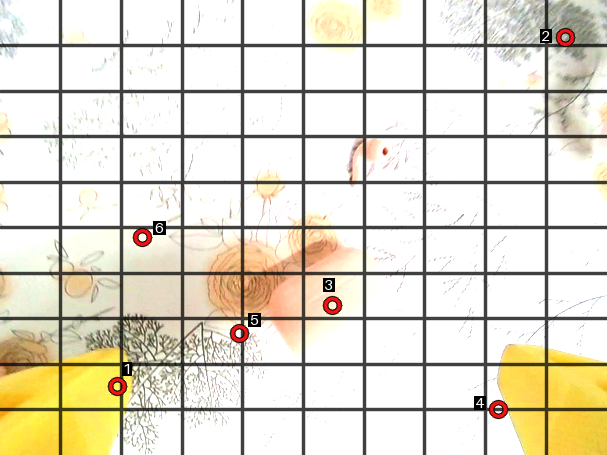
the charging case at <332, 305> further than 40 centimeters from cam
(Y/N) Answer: N
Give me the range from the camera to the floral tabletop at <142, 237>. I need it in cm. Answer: 18.2 centimeters
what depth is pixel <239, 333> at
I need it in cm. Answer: 18.1 centimeters
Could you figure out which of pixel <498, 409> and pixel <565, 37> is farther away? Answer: pixel <565, 37>
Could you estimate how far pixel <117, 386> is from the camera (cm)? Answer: 8.7 centimeters
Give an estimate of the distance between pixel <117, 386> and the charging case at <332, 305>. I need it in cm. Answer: 10.3 centimeters
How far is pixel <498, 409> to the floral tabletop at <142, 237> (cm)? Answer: 20.8 centimeters
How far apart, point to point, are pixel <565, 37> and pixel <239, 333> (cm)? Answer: 32.3 centimeters
